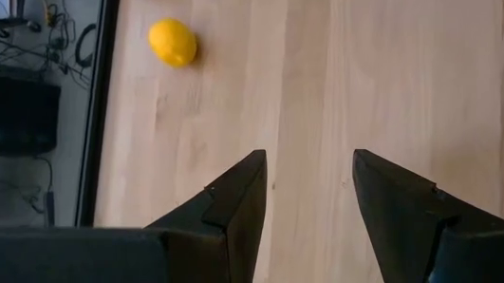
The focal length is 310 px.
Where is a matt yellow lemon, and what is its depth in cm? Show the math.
Location: (172, 41)
Opposite edges: (154, 23), (191, 60)
Size in pixels = sqrt((191 - 154)^2 + (60 - 23)^2) = 52 px
Physical size ≈ 5.9 cm
Depth = focal length * physical size / size in pixels = 310 * 5.9 / 52 = 35.2 cm
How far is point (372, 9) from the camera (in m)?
0.280
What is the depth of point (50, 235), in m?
0.036
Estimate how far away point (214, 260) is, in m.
0.053
